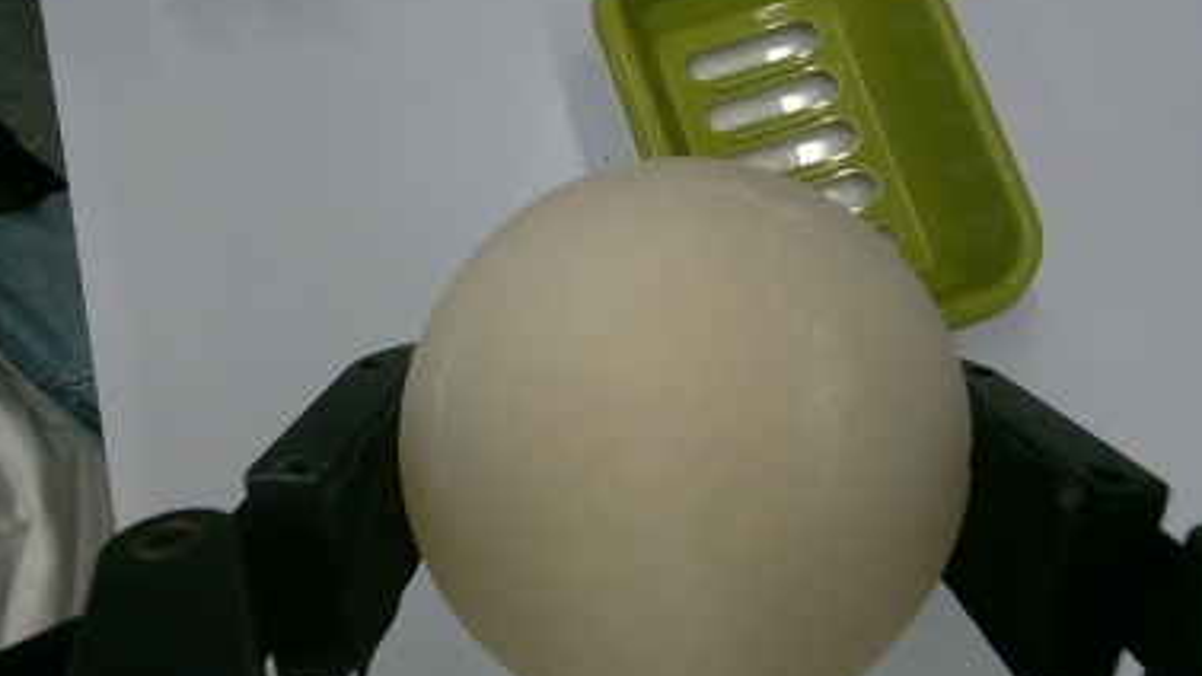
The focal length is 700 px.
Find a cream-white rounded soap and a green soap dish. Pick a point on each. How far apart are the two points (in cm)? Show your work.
Cream-white rounded soap: at (687, 425), depth: about 7.0 cm
Green soap dish: at (792, 58), depth: about 21.3 cm
Offset in the image plane: about 10.7 cm
Depth offset = 21.3 - 7.0 = 14.3 cm
Distance = sqrt(offset in the image plane^2 + depth offset^2) = sqrt(10.7^2 + 14.3^2) = 17.9 cm
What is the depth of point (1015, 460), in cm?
7.4
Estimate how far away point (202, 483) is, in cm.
21.2
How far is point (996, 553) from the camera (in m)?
0.077
